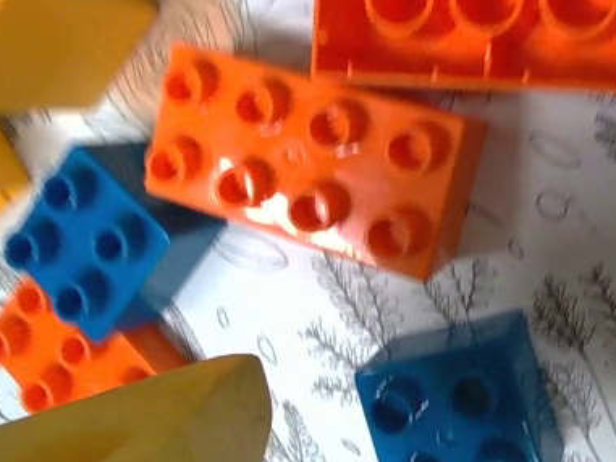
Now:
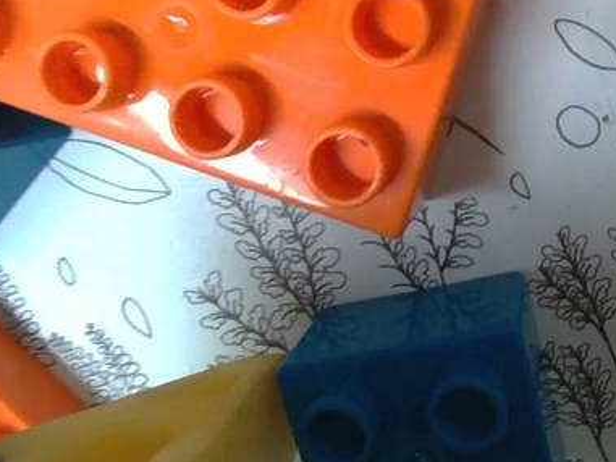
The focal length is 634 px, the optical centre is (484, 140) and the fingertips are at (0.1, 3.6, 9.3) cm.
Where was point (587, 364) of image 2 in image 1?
[573, 378]
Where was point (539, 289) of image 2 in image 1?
[534, 323]
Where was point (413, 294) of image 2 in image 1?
[448, 329]
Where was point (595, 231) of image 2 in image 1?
[570, 278]
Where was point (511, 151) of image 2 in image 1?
[508, 225]
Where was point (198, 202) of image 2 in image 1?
[306, 269]
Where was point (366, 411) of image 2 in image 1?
[407, 399]
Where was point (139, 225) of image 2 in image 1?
[269, 285]
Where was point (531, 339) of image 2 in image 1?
[531, 360]
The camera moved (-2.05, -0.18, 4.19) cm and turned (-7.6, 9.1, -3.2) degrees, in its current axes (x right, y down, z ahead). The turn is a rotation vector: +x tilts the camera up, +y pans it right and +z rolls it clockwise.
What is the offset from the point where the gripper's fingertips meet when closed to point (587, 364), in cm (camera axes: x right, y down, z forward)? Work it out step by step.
In image 1: (573, 378)
Lens distortion: small
With the camera's turn undone = (573, 378) rotated by (7.6, -9.1, 3.2) degrees = (460, 286)
Shift in x = 460 − 587 = -127 px
Pixels from centre = 460 − 484 = -24 px
Depth = (focal length × move right − pixels from centre × move ahead) ÷ shift = (634 × (-2.05) − (-24) × 4.19) ÷ (-127) = (-1299.7 − (-100.56)) ÷ (-127) = -1199.14 ÷ (-127) = 9.4 cm
Right of the camera = (x − centre x) × depth ÷ focal length = (587 − 484) × 9.4 ÷ 634 = 1.5 cm
Down from the camera = (y − centre y) × depth ÷ focal length = (364 − 140) × 9.4 ÷ 634 = 3.3 cm
Offset = (right, down, depth) − fingertips = (1.5, 3.3, 9.4) − (0.1, 3.6, 9.3) = (1.4, -0.3, 0.1) cm
Between the fingers? yes
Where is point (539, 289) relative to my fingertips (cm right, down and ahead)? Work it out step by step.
In image 1: (534, 323)
Lens distortion: small
With the camera's turn undone = (534, 323) rotated by (7.6, -9.1, 3.2) degrees = (425, 234)
Shift in x = 425 − 539 = -114 px
Pixels from centre = 425 − 484 = -59 px
Depth = (focal length × move right − pixels from centre × move ahead) ÷ shift = (634 × (-2.05) − (-59) × 4.19) ÷ (-114) = (-1299.7 − (-247.21)) ÷ (-114) = -1052.49 ÷ (-114) = 9.2 cm
Right of the camera = (x − centre x) × depth ÷ focal length = (539 − 484) × 9.2 ÷ 634 = 0.8 cm
Down from the camera = (y − centre y) × depth ÷ focal length = (289 − 140) × 9.2 ÷ 634 = 2.2 cm
Offset = (right, down, depth) − fingertips = (0.8, 2.2, 9.2) − (0.1, 3.6, 9.3) = (0.7, -1.4, -0.1) cm
Between the fingers? maybe
